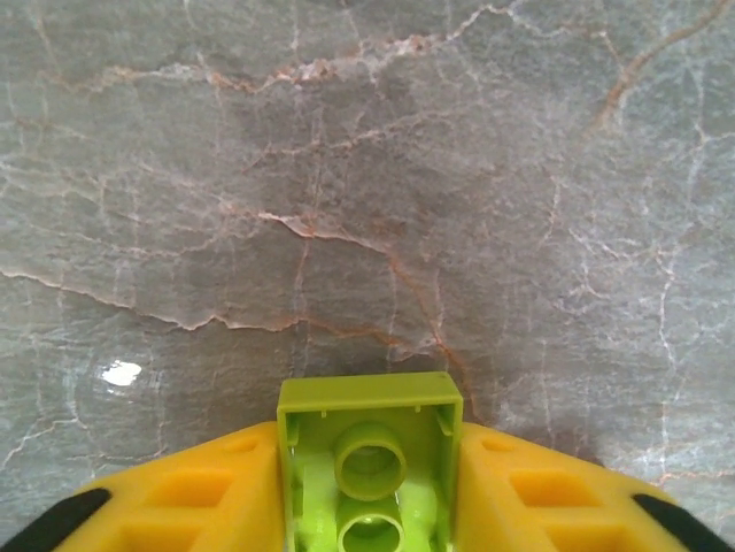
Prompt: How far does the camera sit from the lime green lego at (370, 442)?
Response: approximately 7.7 centimetres

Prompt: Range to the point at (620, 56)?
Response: approximately 7.7 centimetres

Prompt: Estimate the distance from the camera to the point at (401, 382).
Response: approximately 8.2 centimetres

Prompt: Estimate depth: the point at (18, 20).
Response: approximately 6.9 centimetres

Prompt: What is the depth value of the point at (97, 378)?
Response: approximately 8.6 centimetres

